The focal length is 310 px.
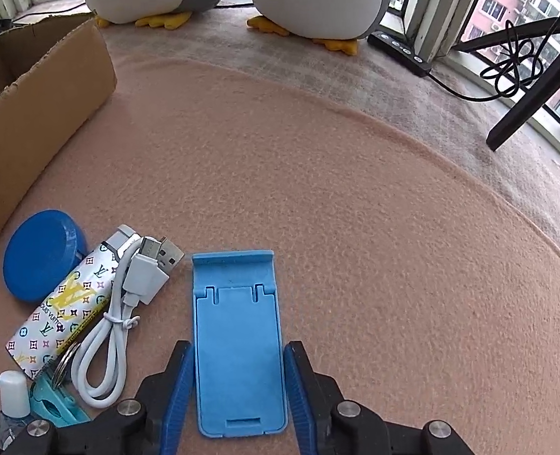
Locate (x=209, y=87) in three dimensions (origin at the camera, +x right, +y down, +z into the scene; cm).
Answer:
(-4.6, -9.9, 19.6)

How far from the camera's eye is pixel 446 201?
0.573 feet

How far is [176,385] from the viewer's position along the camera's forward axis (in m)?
0.079

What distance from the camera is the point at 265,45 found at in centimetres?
23.8

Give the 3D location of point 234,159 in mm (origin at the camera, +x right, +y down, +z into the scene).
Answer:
(-24, -37, 166)

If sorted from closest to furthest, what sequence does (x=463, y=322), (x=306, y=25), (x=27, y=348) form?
(x=27, y=348), (x=463, y=322), (x=306, y=25)

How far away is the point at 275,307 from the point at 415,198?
0.108 meters

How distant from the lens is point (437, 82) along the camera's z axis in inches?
9.81

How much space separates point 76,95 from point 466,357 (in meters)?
0.267

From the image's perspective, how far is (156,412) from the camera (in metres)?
0.065

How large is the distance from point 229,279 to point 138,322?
4.4cm

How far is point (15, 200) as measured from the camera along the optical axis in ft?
0.430

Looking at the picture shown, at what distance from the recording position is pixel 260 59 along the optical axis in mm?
224

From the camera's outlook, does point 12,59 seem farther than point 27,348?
Yes

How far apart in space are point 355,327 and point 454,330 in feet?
0.191

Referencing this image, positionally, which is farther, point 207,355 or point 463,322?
point 463,322

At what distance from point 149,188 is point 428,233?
6.05 inches

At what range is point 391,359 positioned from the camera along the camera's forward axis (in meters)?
0.125

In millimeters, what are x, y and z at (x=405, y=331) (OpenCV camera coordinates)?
(61, 47, 132)

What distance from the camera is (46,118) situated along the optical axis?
0.132m

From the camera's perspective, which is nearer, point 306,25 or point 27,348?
point 27,348

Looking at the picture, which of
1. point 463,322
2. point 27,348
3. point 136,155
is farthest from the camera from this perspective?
point 136,155
